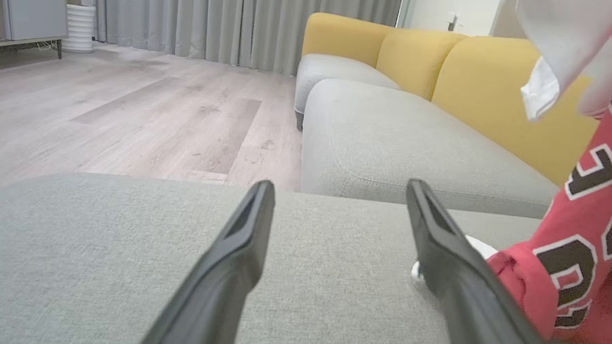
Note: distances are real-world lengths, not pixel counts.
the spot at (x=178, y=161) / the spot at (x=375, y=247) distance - 111.2 cm
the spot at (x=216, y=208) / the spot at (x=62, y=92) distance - 187.7 cm
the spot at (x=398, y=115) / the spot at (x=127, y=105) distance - 142.8 cm
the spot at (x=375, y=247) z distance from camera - 32.9 cm
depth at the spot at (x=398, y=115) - 97.7 cm
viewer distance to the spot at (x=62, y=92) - 179.1 cm
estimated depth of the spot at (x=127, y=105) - 176.9 cm
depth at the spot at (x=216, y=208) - 37.2 cm
